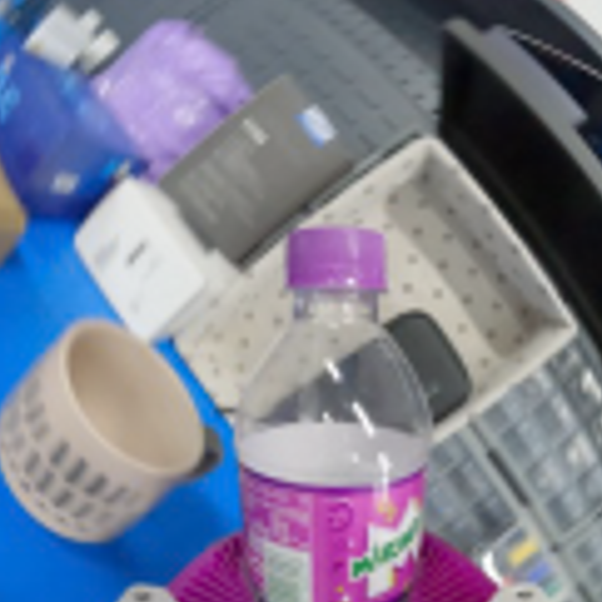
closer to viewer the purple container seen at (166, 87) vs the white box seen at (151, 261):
The white box.
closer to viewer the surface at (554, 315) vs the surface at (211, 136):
The surface at (554, 315).
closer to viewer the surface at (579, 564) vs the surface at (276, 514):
The surface at (276, 514).
